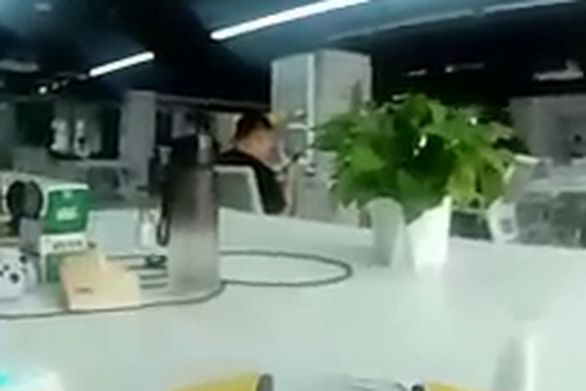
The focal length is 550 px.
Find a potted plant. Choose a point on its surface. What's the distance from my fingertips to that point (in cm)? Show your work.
Where the fingertips would meet: at (404, 346), depth ≈ 12.8 cm
Potted plant: at (415, 157), depth ≈ 89.1 cm
Ahead = object depth − fingertip depth = 89.1 − 12.8 = 76.3 cm
Right of the fingertips ≈ 8.2 cm
Down from the fingertips ≈ -0.2 cm
Total distance = √(ahead² + right² + down²) = √(76.3² + 8.2² + (-0.2)²) = 76.7 cm
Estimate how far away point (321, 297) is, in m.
0.770
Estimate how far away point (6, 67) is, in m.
4.981
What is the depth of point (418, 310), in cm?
69.5
